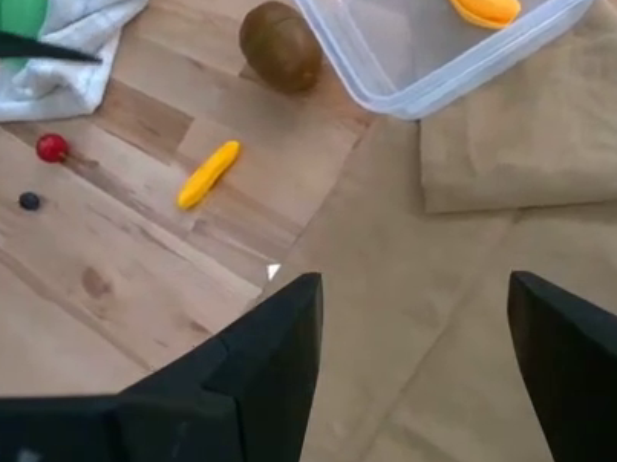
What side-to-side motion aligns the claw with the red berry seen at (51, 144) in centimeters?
28.5 cm to the left

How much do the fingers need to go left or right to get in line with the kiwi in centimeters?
7.6 cm to the left

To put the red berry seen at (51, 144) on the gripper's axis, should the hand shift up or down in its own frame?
down

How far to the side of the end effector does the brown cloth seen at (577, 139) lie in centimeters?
11.6 cm to the right

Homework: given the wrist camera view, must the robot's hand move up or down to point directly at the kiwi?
up

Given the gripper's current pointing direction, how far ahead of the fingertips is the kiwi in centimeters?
26.0 cm

